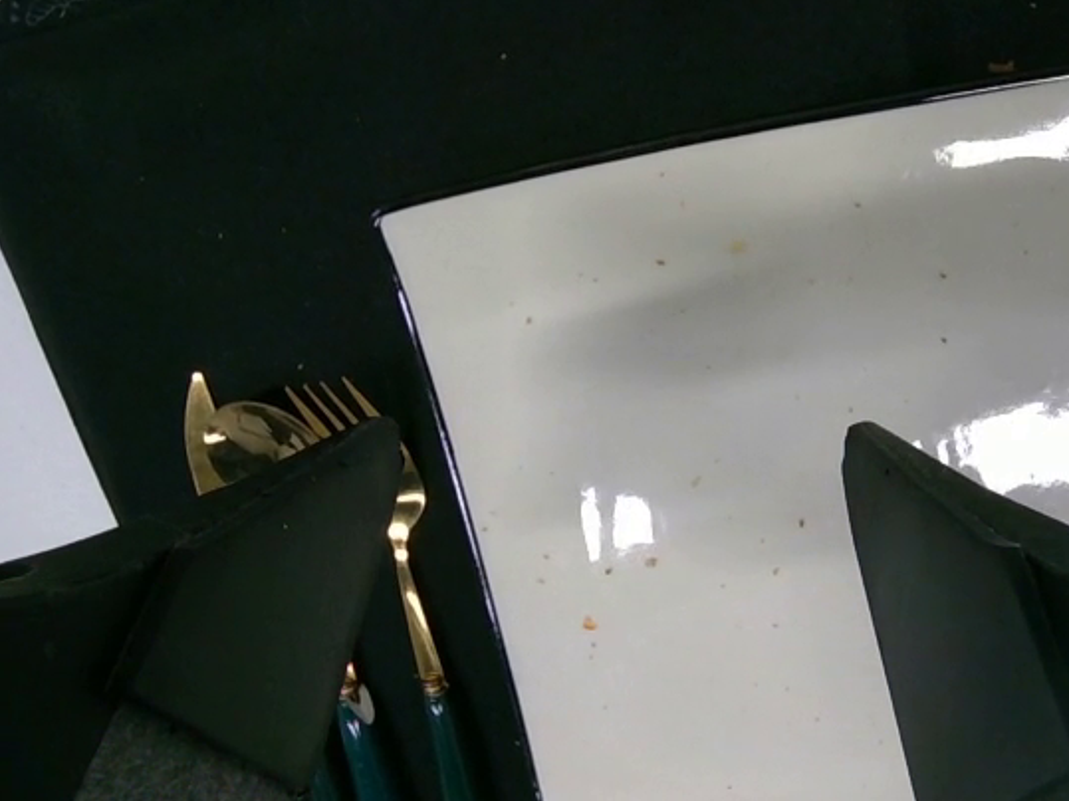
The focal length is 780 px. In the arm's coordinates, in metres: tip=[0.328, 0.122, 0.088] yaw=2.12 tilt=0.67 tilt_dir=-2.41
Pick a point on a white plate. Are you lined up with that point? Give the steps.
White plate: pixel (1016, 276)
Going straight down, the gripper lands at: (660, 367)
Gap right in the picture ≈ 0.087 m
Gap up in the picture ≈ 0.025 m
Picture right, in the arm's axes = (cos(yaw), sin(yaw)) = (cos(2.12), sin(2.12)) = (-0.522, 0.853)
Picture up, in the arm's axes = (-sin(yaw), cos(yaw)) = (-0.853, -0.522)
Move = gap right · picture right + gap up · picture up = 0.087 · (-0.522, 0.853) + 0.025 · (-0.853, -0.522) = (-0.067, 0.061) m
New position = tip + move = (0.328, 0.122) + (-0.067, 0.061) = (0.261, 0.183) m
Length of the move = √((-0.067)² + 0.061²) = 0.091 m
Lined up (within 0.02 m)? 0.091 ≥ 0.02, so no
